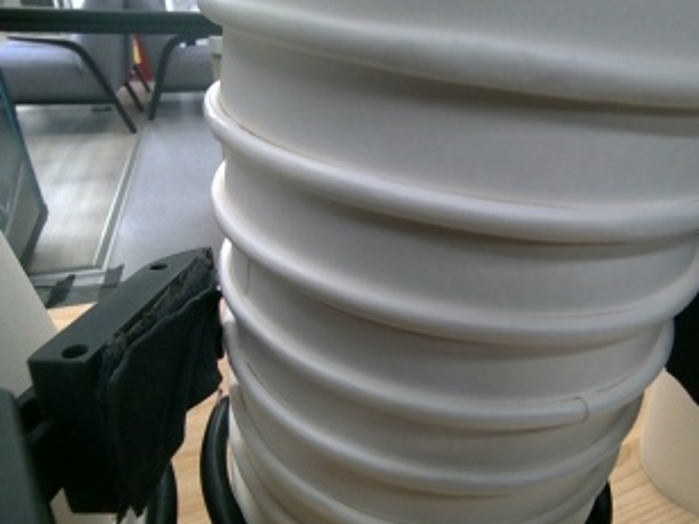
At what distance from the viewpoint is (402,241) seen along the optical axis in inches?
1.97

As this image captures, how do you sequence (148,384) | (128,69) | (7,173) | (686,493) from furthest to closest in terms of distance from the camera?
(128,69), (7,173), (686,493), (148,384)

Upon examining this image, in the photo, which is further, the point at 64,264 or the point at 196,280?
the point at 64,264

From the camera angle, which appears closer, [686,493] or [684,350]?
[684,350]

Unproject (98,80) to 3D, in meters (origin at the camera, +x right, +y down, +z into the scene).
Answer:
(-1.367, -0.998, 2.822)

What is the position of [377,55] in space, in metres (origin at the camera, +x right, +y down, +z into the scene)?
(0.003, -0.018, 0.043)

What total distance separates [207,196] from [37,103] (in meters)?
1.286

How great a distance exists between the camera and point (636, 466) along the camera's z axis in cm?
26.5

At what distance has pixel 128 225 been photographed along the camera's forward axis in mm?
1970

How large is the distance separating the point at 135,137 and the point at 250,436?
126.25 inches

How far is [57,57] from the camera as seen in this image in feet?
8.900

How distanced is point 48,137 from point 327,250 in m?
3.372

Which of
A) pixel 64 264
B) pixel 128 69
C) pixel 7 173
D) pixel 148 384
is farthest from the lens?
pixel 128 69

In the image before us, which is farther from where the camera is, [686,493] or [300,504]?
[686,493]

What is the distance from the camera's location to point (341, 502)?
0.071m

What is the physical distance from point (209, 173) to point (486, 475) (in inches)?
101.04

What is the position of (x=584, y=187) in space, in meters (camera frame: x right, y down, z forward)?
(0.022, -0.007, 0.045)

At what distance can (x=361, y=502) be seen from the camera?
2.75 inches

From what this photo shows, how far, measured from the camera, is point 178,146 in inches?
111.91

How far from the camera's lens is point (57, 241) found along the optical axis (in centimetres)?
184.8

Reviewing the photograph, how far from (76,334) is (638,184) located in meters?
0.071

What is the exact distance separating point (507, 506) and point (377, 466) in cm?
2.1

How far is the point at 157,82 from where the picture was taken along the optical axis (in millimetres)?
3173
